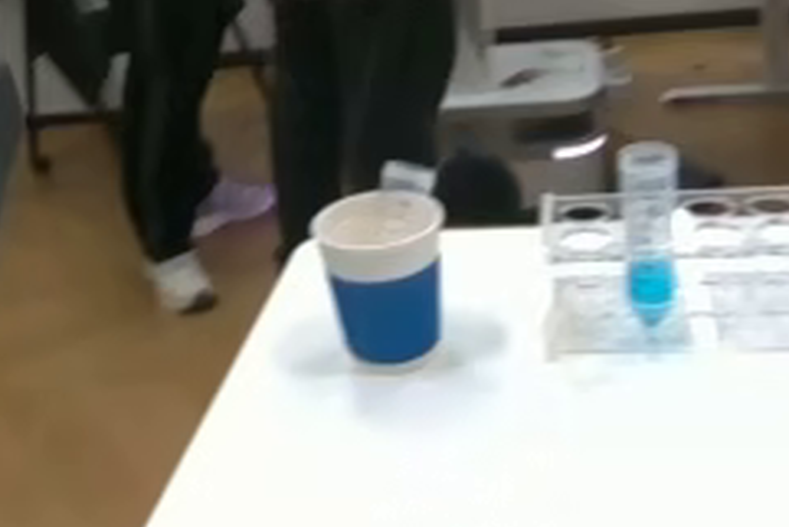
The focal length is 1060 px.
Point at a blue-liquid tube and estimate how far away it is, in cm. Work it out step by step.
Position in the image: (649, 162)
Edge pixels: (648, 145), (648, 325)
Span in the image = 325 - 145 = 180 px
Physical span ≈ 10.6 cm
Depth = focal length * physical span / span in the image = 1060 * 10.6 / 180 = 62.4 cm
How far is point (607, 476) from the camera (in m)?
0.532
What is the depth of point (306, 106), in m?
1.765
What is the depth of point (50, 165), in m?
3.146
